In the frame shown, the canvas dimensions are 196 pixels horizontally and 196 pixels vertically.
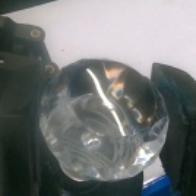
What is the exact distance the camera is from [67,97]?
9.1cm

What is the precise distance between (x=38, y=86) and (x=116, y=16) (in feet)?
1.224

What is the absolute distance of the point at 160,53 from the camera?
0.383 metres

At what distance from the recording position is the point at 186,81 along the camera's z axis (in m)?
0.095

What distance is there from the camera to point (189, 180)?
84 mm

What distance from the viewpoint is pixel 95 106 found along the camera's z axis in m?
0.090

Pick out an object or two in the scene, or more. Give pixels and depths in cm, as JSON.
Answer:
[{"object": "faceted crystal knob", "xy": [103, 117], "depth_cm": 8.9}]

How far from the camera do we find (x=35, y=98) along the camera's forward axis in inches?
3.40

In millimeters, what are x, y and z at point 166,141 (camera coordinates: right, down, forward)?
(19, 12, 93)

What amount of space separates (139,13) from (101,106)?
1.259 feet

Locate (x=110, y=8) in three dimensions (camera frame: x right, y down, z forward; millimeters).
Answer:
(18, -132, 462)

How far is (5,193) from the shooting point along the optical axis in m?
0.062

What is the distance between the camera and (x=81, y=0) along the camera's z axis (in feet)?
1.582

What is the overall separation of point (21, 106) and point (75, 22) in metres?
0.372

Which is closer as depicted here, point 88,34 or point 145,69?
point 145,69

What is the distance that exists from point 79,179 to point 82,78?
0.095 feet

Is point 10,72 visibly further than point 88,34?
No

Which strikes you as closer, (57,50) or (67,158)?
(67,158)
